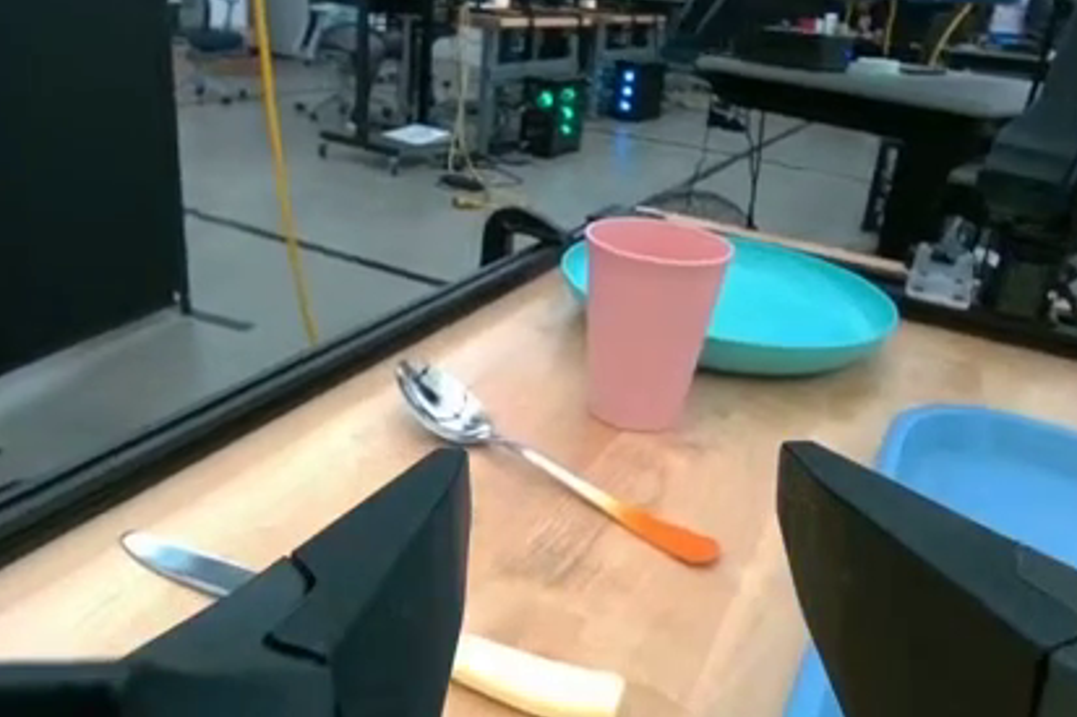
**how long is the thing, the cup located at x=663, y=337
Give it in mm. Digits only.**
124

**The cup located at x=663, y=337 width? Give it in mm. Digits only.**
66

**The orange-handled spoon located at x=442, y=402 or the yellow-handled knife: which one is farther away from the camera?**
orange-handled spoon

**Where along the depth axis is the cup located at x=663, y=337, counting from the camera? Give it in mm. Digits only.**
462

